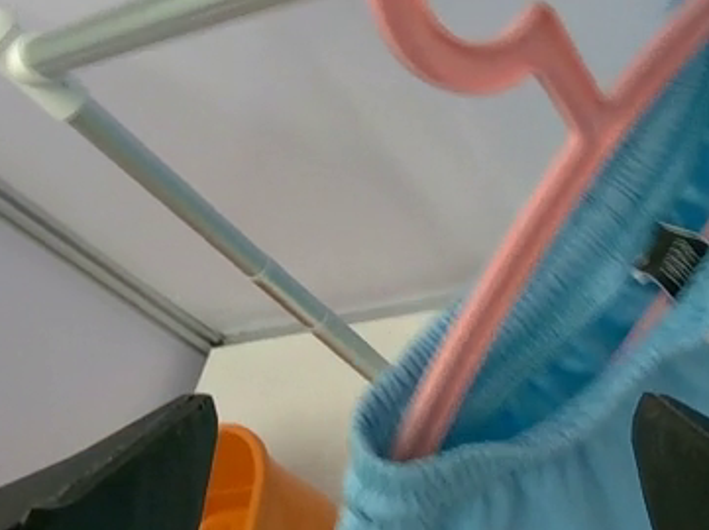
> What's the distance to pixel (381,330) from the camera position (inches)?
~36.8 in.
> How much farther into the scene does pixel (378,328) lie than pixel (588,230) (inches)?
~25.8 in.
> Compute the depth of pixel (603,267) in camera coordinates. In inches, please.
~11.8 in.
> Find the distance between pixel (301,50) and the camera. In inches, please.
~25.8 in.
